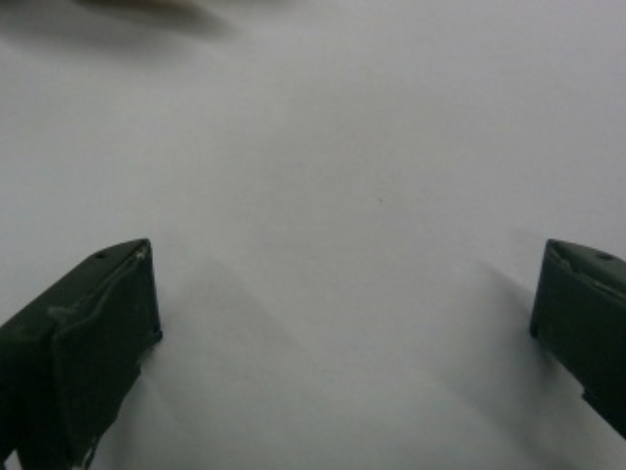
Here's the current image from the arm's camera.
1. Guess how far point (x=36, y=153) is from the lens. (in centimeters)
12 cm
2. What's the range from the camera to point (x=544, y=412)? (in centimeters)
9 cm
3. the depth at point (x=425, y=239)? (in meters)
0.11 m
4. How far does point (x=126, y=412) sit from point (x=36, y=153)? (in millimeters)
79 mm
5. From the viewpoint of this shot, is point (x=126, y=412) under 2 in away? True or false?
False
